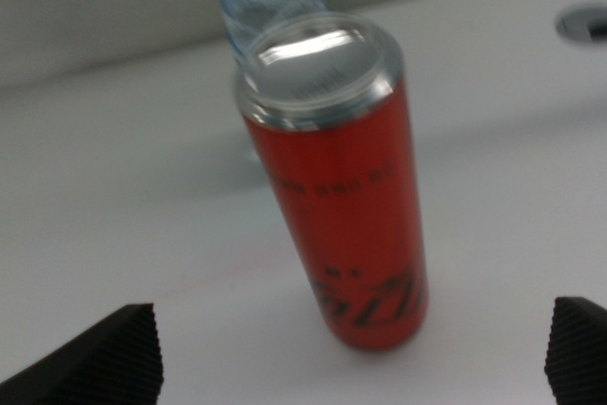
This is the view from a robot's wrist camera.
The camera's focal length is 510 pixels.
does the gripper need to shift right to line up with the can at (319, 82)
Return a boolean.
false
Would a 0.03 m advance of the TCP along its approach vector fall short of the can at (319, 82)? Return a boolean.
true
